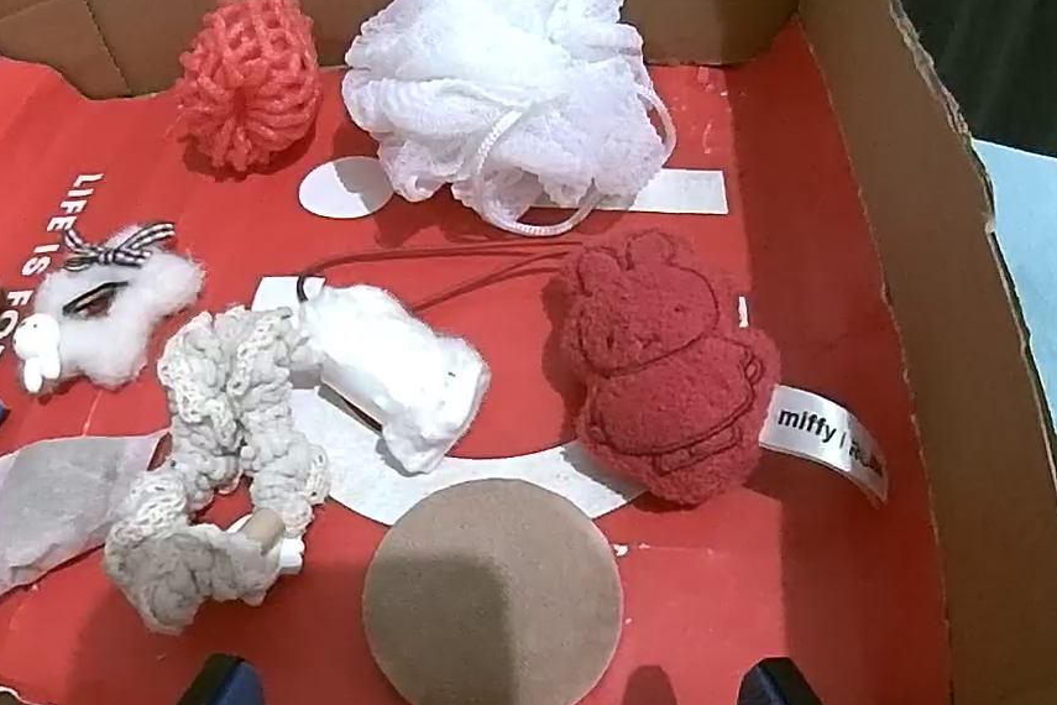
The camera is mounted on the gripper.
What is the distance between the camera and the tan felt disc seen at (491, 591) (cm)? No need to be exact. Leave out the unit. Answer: 16
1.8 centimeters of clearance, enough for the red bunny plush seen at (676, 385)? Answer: Nope
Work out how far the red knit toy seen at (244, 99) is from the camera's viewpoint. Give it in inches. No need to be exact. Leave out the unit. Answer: 8
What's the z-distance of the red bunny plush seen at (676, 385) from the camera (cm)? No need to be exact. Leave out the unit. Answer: 15
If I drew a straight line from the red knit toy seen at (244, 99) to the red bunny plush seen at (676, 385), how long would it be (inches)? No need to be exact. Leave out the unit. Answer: 6
